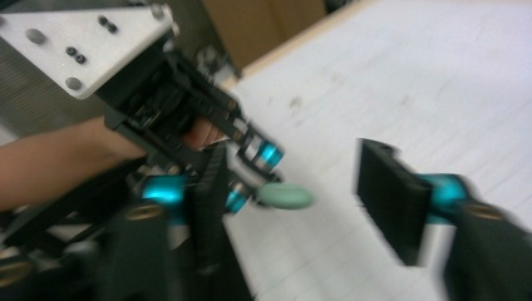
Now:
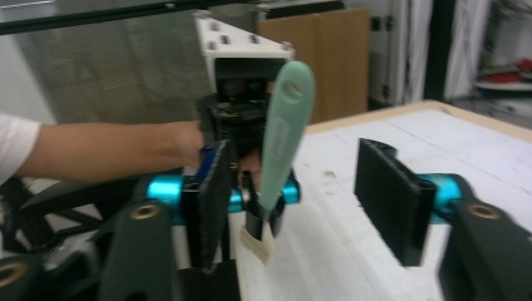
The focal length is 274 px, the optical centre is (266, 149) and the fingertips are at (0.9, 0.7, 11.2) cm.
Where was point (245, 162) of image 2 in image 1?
[193, 135]
